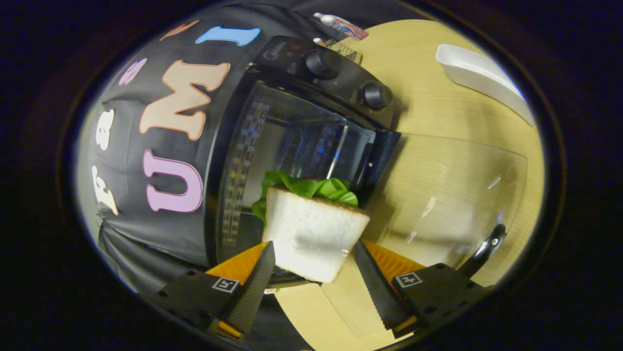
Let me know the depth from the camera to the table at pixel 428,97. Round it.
Maybe 0.14 metres.
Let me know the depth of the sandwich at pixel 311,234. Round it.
Maybe 0.14 metres.
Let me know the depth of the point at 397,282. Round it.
Maybe 0.06 metres.
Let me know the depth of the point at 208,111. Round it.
Maybe 0.42 metres.
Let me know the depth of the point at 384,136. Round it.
Maybe 0.17 metres.
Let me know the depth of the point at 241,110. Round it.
Maybe 0.10 metres.
